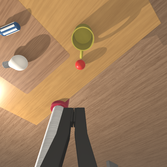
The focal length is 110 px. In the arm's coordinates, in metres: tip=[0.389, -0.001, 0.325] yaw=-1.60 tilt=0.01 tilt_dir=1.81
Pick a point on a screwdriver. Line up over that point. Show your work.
Screwdriver: pixel (9, 28)
Going straight down, the gripper lands at: (81, 41)
Offset right in the picture ~ -0.227 m
Offset up in the picture ~ 0.042 m
Picture right, in the arm's axes = (cos(yaw), sin(yaw)) = (cos(-1.60), sin(-1.60)) = (-0.029, -1.000)
Picture up, in the arm's axes = (-sin(yaw), cos(yaw)) = (1.000, -0.029)
Move = offset right * picture right + offset up * picture up = -0.227 * (-0.029, -1.000) + 0.042 * (1.000, -0.029) = (0.049, 0.226) m
New position = tip + move = (0.389, -0.001) + (0.049, 0.226) = (0.438, 0.225) m
Length of the move = sqrt(0.049**2 + 0.226**2) = 0.231 m
Lined up to begin with (within 0.02 m)? 0.231 >= 0.02, so no
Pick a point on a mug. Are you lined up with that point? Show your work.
Mug: pixel (82, 38)
Going straight down, the gripper lands at: (81, 41)
Offset right in the picture ~ 0.007 m
Offset up in the picture ~ 0.009 m
Picture right, in the arm's axes = (cos(yaw), sin(yaw)) = (cos(-1.60), sin(-1.60)) = (-0.029, -1.000)
Picture up, in the arm's axes = (-sin(yaw), cos(yaw)) = (1.000, -0.029)
Move = offset right * picture right + offset up * picture up = 0.007 * (-0.029, -1.000) + 0.009 * (1.000, -0.029) = (0.009, -0.007) m
New position = tip + move = (0.389, -0.001) + (0.009, -0.007) = (0.398, -0.008) m
Length of the move = sqrt(0.009**2 + (-0.007)**2) = 0.011 m
Lined up (within 0.02 m)? 0.011 < 0.02, so yes
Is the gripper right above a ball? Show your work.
Ball: pixel (80, 64)
Going straight down, the gripper lands at: (81, 41)
Offset right in the picture ~ -0.003 m
Offset up in the picture ~ -0.077 m
Picture right, in the arm's axes = (cos(yaw), sin(yaw)) = (cos(-1.60), sin(-1.60)) = (-0.029, -1.000)
Picture up, in the arm's axes = (-sin(yaw), cos(yaw)) = (1.000, -0.029)
Move = offset right * picture right + offset up * picture up = -0.003 * (-0.029, -1.000) + (-0.077) * (1.000, -0.029) = (-0.077, 0.005) m
New position = tip + move = (0.389, -0.001) + (-0.077, 0.005) = (0.312, 0.004) m
Length of the move = sqrt((-0.077)**2 + 0.005**2) = 0.077 m
Lined up (within 0.02 m)? 0.077 >= 0.02, so no
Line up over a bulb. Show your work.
Bulb: pixel (16, 63)
Going straight down, the gripper lands at: (81, 41)
Offset right in the picture ~ -0.227 m
Offset up in the picture ~ -0.062 m
Picture right, in the arm's axes = (cos(yaw), sin(yaw)) = (cos(-1.60), sin(-1.60)) = (-0.029, -1.000)
Picture up, in the arm's axes = (-sin(yaw), cos(yaw)) = (1.000, -0.029)
Move = offset right * picture right + offset up * picture up = -0.227 * (-0.029, -1.000) + (-0.062) * (1.000, -0.029) = (-0.055, 0.229) m
New position = tip + move = (0.389, -0.001) + (-0.055, 0.229) = (0.334, 0.228) m
Length of the move = sqrt((-0.055)**2 + 0.229**2) = 0.236 m
Lined up to begin with (within 0.02 m)? 0.236 >= 0.02, so no
